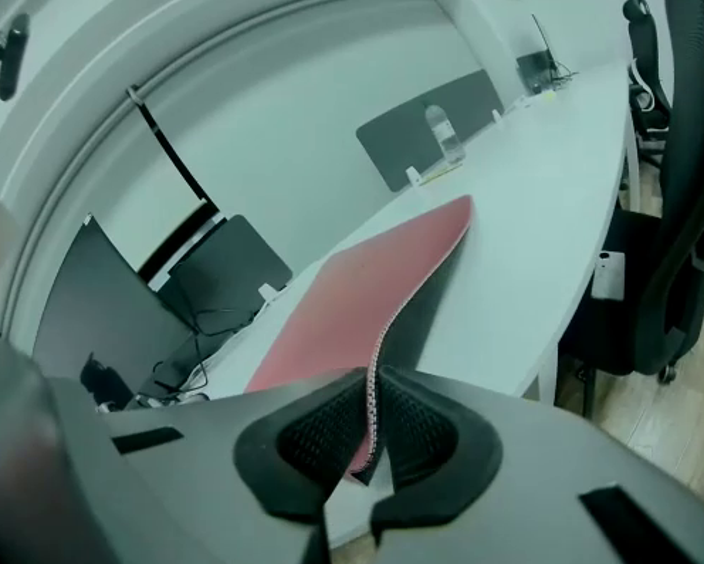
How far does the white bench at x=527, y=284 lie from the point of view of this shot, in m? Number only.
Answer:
0.162
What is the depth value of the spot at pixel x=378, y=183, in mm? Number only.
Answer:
896
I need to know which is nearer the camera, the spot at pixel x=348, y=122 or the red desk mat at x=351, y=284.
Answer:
red desk mat at x=351, y=284
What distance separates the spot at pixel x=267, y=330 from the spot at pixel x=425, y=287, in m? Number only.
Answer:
0.384
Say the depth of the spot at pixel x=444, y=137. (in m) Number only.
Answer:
0.532
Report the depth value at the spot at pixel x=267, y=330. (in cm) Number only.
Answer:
48.9
